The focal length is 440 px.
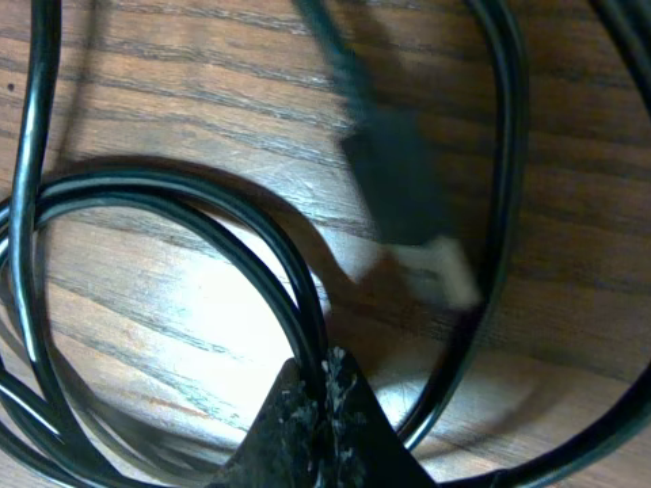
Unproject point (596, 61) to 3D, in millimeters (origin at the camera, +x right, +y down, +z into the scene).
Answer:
(41, -27, 67)

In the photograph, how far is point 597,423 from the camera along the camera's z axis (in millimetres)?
85

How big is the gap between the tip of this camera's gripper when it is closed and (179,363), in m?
0.036

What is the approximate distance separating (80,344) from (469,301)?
0.329 ft

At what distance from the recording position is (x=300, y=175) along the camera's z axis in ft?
0.278

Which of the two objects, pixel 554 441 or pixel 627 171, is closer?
pixel 627 171

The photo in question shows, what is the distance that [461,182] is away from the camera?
0.078 metres

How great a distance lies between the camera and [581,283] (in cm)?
7.9

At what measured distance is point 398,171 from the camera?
0.262 ft

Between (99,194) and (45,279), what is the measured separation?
36mm

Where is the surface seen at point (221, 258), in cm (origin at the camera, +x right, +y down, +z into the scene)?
(-2.3, 0.3, 9.5)

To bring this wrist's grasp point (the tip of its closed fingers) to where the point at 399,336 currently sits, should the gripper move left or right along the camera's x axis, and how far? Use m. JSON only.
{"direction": "right", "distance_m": 0.019}

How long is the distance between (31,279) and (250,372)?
0.192ft

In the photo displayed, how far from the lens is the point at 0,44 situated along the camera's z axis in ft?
0.296

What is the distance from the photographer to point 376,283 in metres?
0.089

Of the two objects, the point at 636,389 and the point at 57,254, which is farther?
the point at 57,254

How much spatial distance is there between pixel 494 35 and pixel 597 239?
3.8 cm

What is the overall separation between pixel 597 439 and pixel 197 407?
89 millimetres

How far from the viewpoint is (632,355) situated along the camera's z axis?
81mm

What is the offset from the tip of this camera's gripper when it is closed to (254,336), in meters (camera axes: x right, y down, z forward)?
(-0.012, -0.013, 0.005)

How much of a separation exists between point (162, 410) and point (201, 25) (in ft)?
0.314

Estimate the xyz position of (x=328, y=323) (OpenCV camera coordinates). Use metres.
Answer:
(0.001, 0.017, 0.094)

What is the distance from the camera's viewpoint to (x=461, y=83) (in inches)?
2.85

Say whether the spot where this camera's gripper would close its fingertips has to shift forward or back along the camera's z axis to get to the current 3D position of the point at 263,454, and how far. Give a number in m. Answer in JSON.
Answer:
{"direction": "back", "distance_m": 0.036}

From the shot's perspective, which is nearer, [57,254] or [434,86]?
[434,86]
